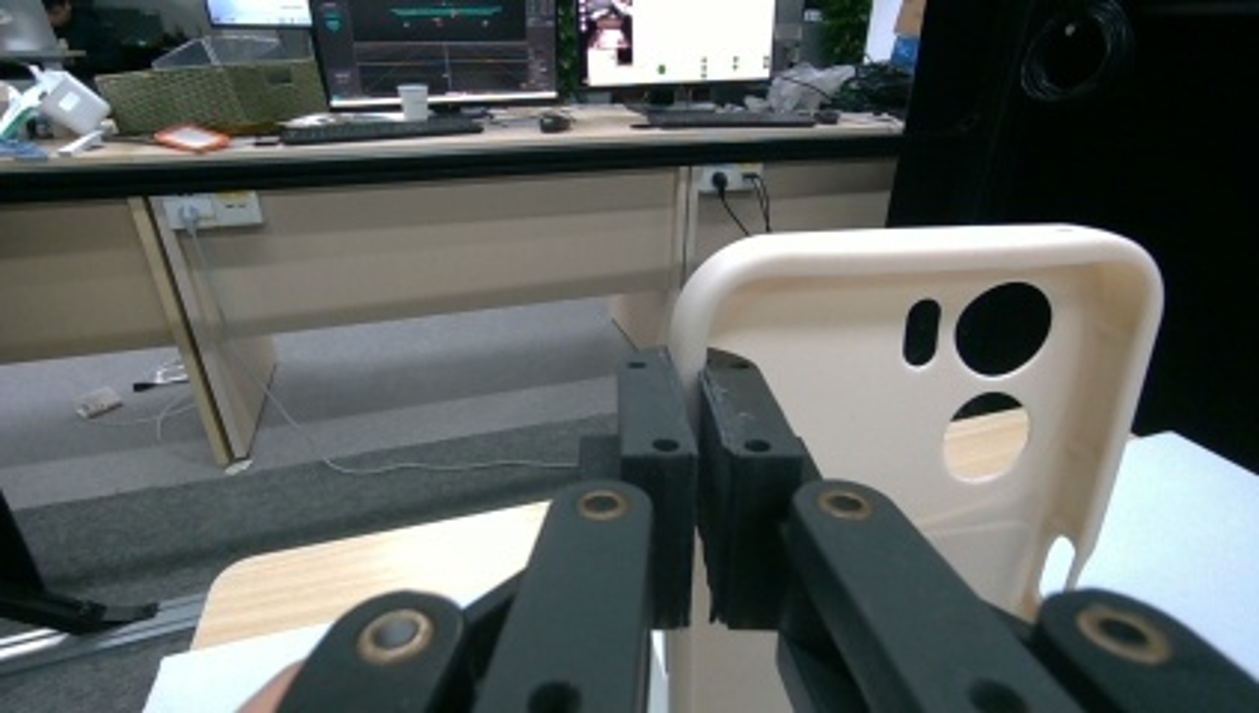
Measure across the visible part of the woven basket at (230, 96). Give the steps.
Real size: about 11.7 cm
Opposite edges: (209, 65), (213, 124)
Apparent size = sqrt((213 - 209)^2 + (124 - 65)^2) = 59 px
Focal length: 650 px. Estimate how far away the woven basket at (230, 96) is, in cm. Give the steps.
Distance from the camera = focal length * real size / apparent size = 650 * 11.7 / 59 = 128.9 cm
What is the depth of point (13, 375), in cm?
189.6
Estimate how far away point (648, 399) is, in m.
0.093
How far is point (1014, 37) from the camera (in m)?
1.169
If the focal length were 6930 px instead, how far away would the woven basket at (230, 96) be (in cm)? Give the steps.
Distance from the camera = focal length * real size / apparent size = 6930 * 11.7 / 59 = 1374.3 cm
